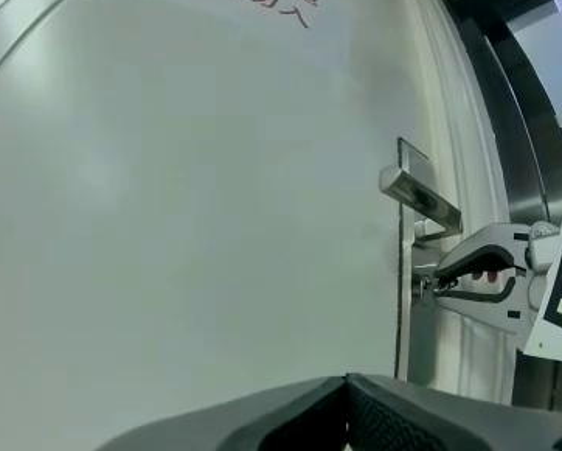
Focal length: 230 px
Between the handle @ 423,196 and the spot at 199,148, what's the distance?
179 millimeters
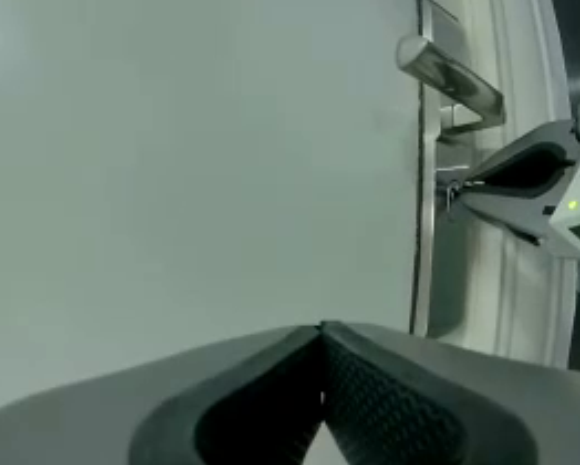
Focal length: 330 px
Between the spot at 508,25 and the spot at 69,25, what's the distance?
413 millimeters
